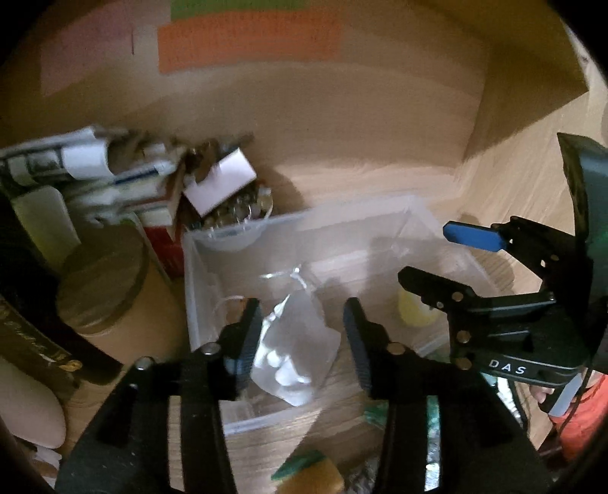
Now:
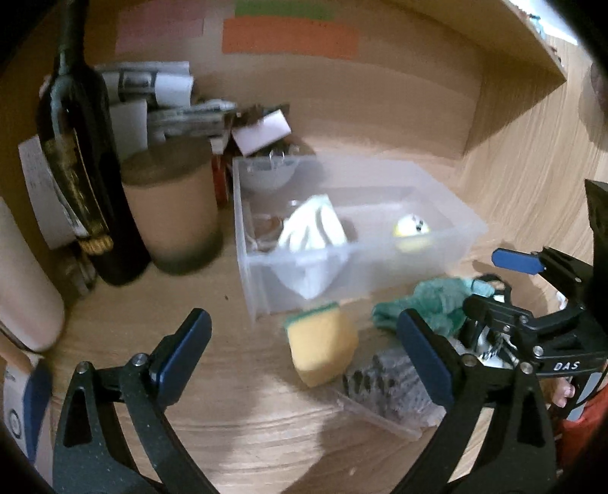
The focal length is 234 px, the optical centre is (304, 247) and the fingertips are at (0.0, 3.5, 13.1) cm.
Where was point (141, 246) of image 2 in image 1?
[108, 357]
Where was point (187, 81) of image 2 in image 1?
[99, 151]
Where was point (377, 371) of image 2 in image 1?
[365, 479]
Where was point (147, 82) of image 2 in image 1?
[55, 163]
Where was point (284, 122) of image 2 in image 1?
[246, 165]
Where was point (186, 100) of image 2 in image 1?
[107, 172]
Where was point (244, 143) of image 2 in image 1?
[199, 201]
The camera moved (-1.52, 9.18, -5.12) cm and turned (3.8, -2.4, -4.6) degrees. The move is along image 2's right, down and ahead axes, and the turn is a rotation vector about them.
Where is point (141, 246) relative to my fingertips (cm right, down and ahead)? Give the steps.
Match in image 1: (108, 357)
Lens distortion: too large to triangulate
Depth by eye ≈ 19.9 cm
Right of the camera ≈ -16.9 cm
Down from the camera ≈ -0.1 cm
Offset = (right, down, depth) - fingertips = (-16.9, -0.1, 19.9) - (0.0, 3.5, 13.1) = (-16.9, -3.6, 6.8) cm
Between the fingers? no
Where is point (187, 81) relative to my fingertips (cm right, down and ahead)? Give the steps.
Match in image 1: (99, 151)
Lens distortion: too large to triangulate
Depth by eye ≈ 16.2 cm
Right of the camera ≈ -11.2 cm
Down from the camera ≈ -16.0 cm
Offset = (right, down, depth) - fingertips = (-11.2, -16.0, 16.2) - (0.0, 3.5, 13.1) = (-11.2, -19.5, 3.1) cm
Between the fingers? no
